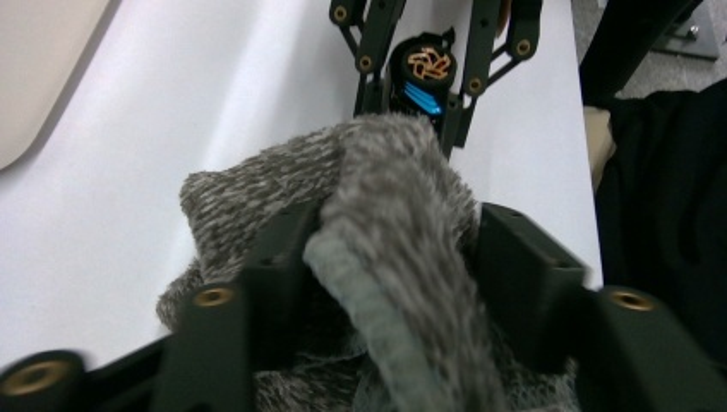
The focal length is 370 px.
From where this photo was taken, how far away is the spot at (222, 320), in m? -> It's about 0.062 m away.
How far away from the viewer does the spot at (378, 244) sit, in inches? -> The spot at (378, 244) sits about 2.9 in away.
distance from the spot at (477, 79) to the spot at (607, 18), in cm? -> It's about 34.7 cm.
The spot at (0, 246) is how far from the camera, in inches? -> Close to 7.0 in.
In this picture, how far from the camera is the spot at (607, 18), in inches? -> The depth is 15.3 in.
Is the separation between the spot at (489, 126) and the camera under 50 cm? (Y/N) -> Y
